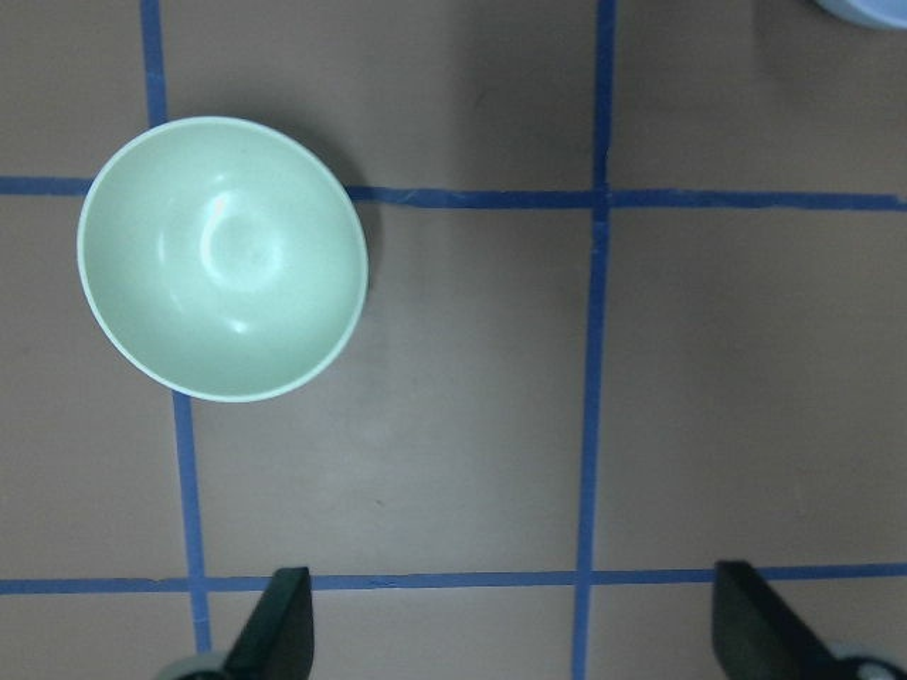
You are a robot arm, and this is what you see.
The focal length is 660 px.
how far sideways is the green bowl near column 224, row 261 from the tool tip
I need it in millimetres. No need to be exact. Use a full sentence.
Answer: Centering the tool tip on the green bowl calls for a sideways translation of 142 millimetres to the left.
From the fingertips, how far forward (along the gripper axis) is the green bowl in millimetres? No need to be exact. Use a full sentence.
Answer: Depth-wise, along the approach, the green bowl lies in front of the fingers by 209 millimetres.
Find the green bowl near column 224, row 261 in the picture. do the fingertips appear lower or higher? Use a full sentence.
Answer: In the picture, the fingertips appear lower than the green bowl near column 224, row 261.
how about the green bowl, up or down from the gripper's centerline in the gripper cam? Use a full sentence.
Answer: In the camera picture, the jaws need to travel toward the green bowl by going up.
